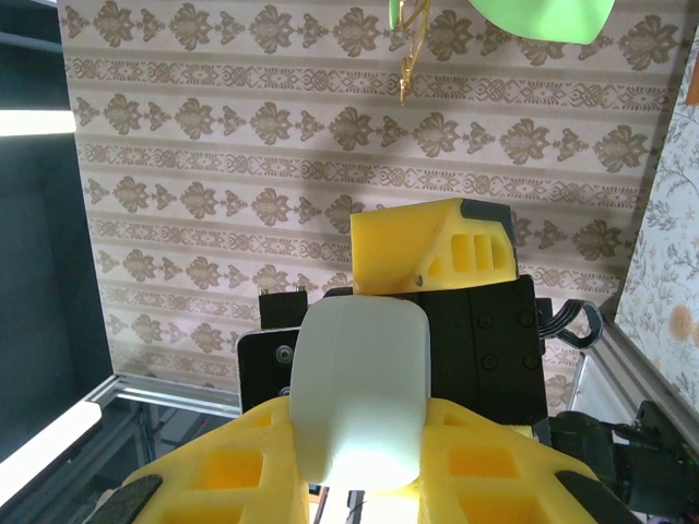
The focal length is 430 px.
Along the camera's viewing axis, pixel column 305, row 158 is 0.721 m out.
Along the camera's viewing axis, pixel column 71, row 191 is 2.487 m out.
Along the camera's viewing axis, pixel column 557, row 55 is 0.606 m out.
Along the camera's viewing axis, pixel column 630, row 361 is 0.561 m out.
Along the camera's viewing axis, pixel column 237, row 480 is 0.061 m out.
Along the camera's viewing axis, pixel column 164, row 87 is 0.724 m out.
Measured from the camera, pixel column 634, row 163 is 0.629 m away.
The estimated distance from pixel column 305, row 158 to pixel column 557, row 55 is 0.410 m.
